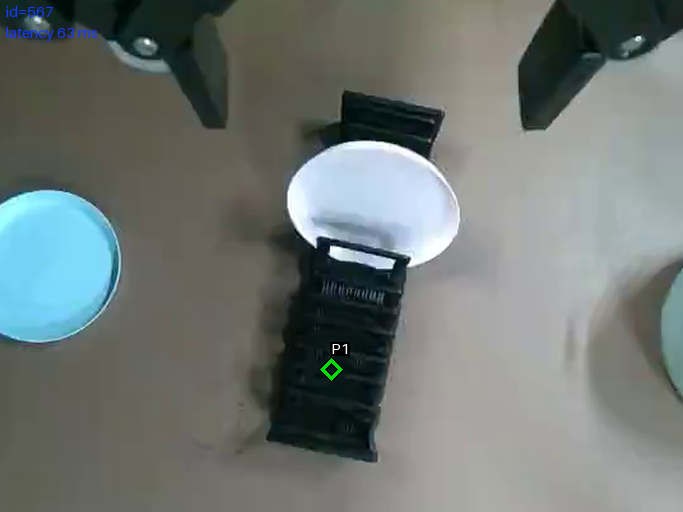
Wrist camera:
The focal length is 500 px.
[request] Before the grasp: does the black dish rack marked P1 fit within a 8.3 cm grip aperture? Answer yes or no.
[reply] No
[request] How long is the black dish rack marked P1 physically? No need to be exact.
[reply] The overall length of the black dish rack marked P1 works out to 22 cm.
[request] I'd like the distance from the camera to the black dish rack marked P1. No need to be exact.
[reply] The range from the camera to the black dish rack marked P1 is 57 cm.
